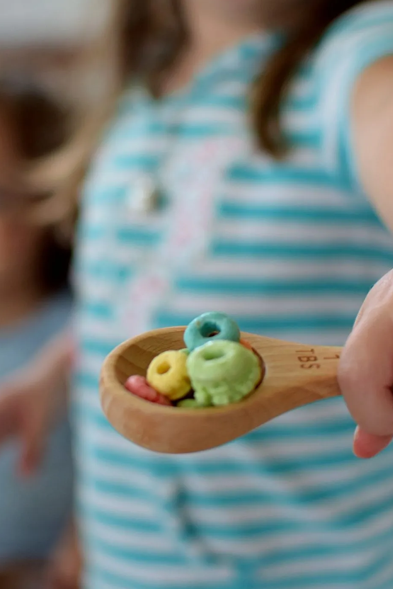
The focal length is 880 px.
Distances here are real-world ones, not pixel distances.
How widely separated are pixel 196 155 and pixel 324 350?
27 cm

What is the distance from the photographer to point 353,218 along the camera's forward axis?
434mm

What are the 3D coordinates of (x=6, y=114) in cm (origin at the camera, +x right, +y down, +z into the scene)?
(-18, -17, 84)

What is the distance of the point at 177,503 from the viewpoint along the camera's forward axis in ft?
1.54

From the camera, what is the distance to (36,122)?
0.85m

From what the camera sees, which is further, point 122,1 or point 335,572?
point 122,1

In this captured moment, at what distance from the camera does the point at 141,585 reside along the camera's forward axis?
50 centimetres

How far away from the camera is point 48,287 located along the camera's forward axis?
0.91 metres

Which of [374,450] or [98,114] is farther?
[98,114]

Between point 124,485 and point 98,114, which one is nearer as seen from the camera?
point 124,485

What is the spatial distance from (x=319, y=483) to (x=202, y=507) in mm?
63

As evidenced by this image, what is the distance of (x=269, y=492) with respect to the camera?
0.46 metres

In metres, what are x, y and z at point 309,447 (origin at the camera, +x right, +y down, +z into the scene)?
(0.06, 0.08, 0.45)

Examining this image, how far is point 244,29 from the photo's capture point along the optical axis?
52 centimetres

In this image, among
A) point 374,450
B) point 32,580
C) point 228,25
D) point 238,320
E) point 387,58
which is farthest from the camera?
point 32,580

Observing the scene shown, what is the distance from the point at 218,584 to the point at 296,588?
0.04 meters

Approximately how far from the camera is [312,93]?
1.46 ft

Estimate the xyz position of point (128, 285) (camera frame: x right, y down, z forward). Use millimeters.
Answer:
(-38, -5, 488)

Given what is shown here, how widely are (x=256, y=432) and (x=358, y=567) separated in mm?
90

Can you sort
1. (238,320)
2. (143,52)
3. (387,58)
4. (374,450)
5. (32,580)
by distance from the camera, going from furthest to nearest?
(32,580), (143,52), (238,320), (387,58), (374,450)

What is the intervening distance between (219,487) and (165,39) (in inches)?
12.8

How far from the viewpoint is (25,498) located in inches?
34.5

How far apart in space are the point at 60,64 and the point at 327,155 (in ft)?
5.00
